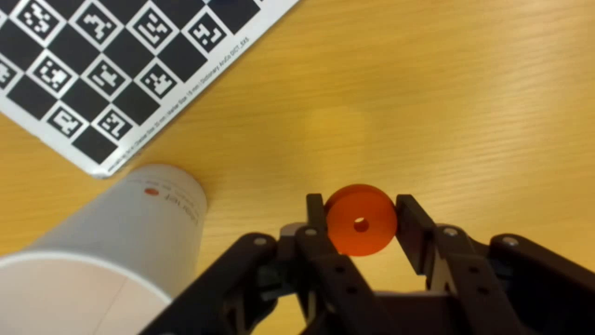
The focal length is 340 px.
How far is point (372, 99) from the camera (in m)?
0.212
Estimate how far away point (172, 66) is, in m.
0.192
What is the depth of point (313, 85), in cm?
20.7
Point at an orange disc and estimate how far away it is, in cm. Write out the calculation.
Location: (358, 208)
Edges: (357, 183), (366, 255)
Size in the image = √((366 - 357)² + (255 - 183)²) = 73 px
Real size ≈ 3.6 cm
Distance = focal length · real size / size in the image = 340 · 3.6 / 73 = 16.8 cm
